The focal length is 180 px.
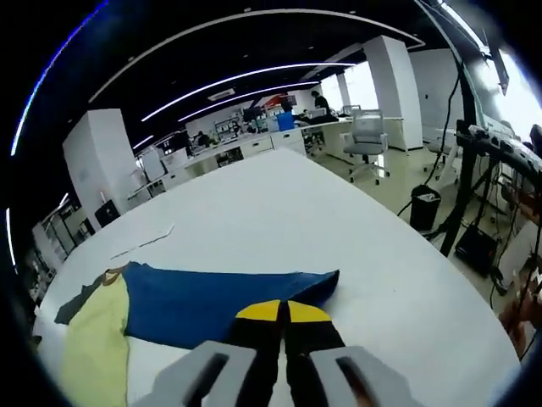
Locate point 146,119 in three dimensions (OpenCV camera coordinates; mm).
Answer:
(-3868, -2855, 3514)

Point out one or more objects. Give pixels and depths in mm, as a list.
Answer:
- blue sleeve (203, 302): 177 mm
- bin (424, 203): 1007 mm
- template sheet (140, 241): 378 mm
- office chair (367, 140): 1948 mm
- white table (321, 211): 281 mm

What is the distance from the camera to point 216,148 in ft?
8.516

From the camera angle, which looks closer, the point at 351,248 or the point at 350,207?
the point at 351,248

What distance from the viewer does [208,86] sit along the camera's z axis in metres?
3.551

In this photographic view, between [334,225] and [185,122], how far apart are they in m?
6.865

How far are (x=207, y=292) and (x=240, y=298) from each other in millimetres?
48

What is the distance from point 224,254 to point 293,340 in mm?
203

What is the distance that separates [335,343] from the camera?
0.201 feet

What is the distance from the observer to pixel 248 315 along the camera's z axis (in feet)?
0.282

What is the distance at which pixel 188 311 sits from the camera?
16.8 cm

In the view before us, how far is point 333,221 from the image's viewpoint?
9.92 inches

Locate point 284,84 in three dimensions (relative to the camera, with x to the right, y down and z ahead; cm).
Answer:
(17.2, -473.4, 507.8)

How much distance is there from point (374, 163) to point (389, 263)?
2735 mm

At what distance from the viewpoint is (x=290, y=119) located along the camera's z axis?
6.879 feet

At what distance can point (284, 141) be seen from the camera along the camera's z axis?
6.848ft

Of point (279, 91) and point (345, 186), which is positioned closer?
point (345, 186)

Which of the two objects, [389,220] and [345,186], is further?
[345,186]
